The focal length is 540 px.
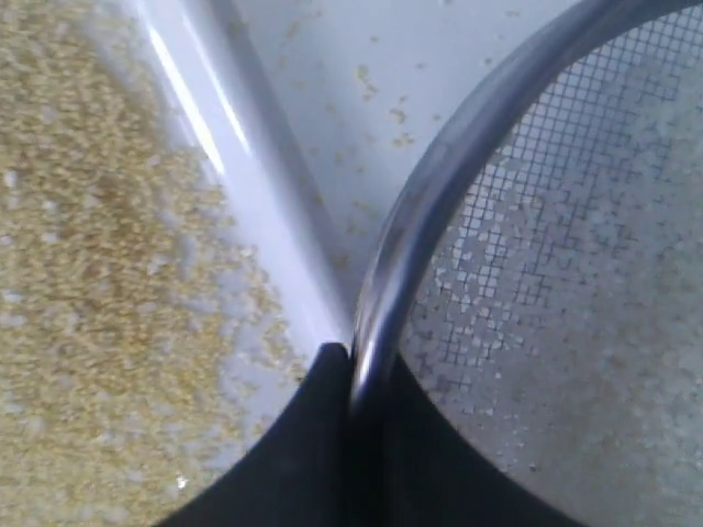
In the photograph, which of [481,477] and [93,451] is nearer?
[481,477]

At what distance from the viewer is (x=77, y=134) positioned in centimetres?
13.9

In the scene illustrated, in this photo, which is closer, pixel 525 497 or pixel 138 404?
pixel 525 497

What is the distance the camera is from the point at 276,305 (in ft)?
0.52

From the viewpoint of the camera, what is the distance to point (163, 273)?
0.489 feet

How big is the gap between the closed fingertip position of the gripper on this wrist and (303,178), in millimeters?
61

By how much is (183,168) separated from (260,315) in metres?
0.05

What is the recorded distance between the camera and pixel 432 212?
3.40 inches

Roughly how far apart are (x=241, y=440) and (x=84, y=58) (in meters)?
0.11

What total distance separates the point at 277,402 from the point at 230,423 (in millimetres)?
15

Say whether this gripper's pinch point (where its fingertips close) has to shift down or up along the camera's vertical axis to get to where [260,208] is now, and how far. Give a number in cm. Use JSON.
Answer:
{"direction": "up", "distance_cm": 4.0}

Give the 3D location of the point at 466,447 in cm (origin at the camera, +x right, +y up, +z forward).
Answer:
(1.6, -2.9, 7.7)

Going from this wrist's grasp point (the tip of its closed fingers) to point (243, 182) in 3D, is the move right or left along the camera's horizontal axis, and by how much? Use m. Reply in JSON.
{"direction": "left", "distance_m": 0.031}

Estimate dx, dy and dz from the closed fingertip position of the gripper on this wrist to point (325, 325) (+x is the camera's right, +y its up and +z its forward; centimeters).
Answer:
(-0.9, 0.7, 3.7)

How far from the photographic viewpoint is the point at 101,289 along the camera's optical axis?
0.15 meters

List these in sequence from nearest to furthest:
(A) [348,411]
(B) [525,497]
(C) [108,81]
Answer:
(B) [525,497] < (A) [348,411] < (C) [108,81]

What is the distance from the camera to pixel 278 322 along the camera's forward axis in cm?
15.8

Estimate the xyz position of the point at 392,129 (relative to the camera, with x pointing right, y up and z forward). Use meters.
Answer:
(0.012, 0.031, 0.154)

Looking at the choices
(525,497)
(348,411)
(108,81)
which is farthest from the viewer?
(108,81)

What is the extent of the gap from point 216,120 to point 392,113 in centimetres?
4.8

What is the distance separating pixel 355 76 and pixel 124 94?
61mm

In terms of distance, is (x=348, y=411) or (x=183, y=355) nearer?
(x=348, y=411)

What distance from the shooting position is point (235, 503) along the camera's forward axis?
63mm

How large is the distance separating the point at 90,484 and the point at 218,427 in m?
0.04

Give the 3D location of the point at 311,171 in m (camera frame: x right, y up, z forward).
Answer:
(-0.011, 0.019, 0.153)

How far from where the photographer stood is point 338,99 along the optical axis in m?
0.15

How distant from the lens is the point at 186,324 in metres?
0.15
